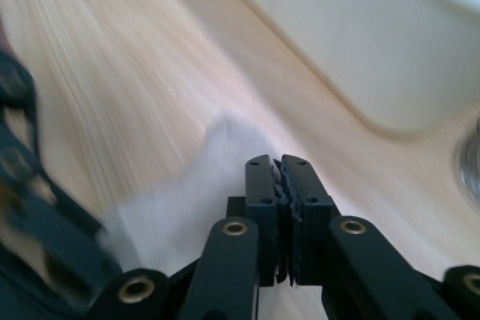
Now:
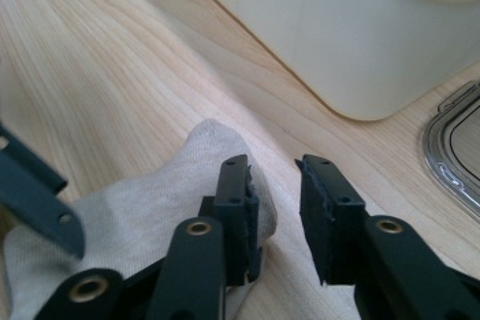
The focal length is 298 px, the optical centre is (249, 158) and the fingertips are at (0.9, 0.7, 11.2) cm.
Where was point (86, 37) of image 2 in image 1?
[119, 36]
